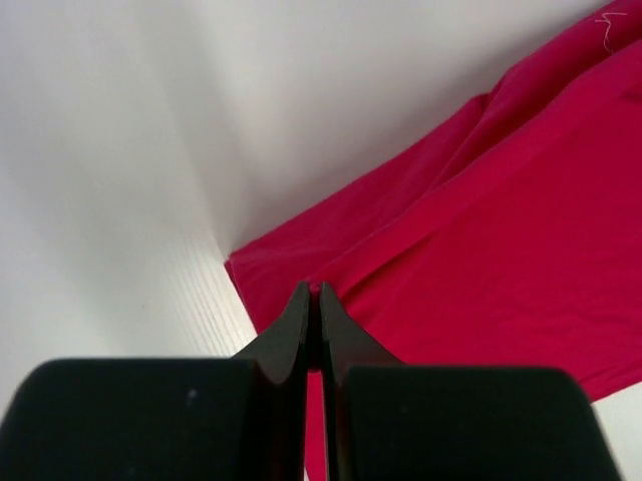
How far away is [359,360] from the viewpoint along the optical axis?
0.079 meters

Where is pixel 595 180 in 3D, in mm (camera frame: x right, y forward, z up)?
(214, 306, 49)

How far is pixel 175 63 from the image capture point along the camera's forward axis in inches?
10.55

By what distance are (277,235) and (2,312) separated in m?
0.211

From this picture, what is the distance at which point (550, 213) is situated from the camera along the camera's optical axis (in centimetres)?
31.1

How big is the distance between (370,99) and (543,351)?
26.1 cm

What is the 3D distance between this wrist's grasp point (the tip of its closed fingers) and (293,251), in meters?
0.134

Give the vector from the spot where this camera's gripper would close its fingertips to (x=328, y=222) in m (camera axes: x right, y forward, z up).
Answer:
(0.008, 0.139, 0.033)

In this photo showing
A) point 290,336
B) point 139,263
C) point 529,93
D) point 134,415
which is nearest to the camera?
point 134,415

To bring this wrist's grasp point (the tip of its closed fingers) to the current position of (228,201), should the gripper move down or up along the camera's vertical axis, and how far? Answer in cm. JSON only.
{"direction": "up", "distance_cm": 4.8}

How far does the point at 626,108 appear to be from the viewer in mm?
287

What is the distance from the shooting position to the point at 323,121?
0.939 feet

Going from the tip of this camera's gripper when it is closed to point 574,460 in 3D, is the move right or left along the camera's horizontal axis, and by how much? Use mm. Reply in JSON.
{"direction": "right", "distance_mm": 23}

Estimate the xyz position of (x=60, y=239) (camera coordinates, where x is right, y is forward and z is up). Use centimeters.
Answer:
(-18.9, 28.2, 0.2)

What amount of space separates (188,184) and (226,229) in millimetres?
42

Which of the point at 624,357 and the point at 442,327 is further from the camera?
the point at 624,357

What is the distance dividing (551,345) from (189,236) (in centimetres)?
31.9

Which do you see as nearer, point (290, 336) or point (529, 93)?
point (290, 336)

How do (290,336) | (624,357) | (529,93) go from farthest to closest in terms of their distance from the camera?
(624,357)
(529,93)
(290,336)

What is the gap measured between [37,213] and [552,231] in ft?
1.281

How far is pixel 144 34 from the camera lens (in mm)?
263

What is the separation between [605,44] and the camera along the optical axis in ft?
0.865

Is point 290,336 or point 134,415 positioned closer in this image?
point 134,415

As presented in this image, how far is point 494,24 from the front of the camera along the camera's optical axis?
28.7 centimetres

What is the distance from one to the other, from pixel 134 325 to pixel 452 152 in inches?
10.57

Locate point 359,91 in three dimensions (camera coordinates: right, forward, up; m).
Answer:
(0.027, 0.285, 0.110)

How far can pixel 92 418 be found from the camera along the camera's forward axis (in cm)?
3.2
